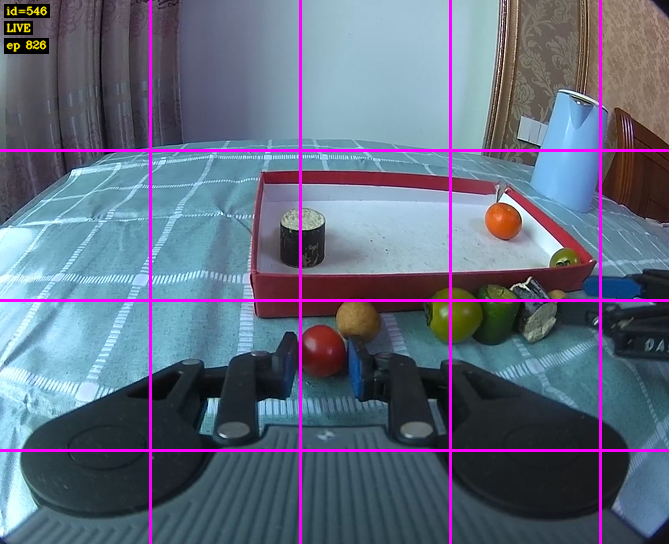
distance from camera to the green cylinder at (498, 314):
0.18 meters.
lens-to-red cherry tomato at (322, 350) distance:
0.14 meters.
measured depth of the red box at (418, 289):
0.19 meters.
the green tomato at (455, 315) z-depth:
0.17 meters.
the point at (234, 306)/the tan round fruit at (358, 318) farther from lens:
The point at (234, 306).
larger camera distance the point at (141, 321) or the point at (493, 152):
The point at (493, 152).
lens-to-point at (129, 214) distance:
0.30 meters.
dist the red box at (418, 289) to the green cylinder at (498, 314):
0.06 meters.
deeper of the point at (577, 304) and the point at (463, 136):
The point at (463, 136).
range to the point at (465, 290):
0.18 meters.
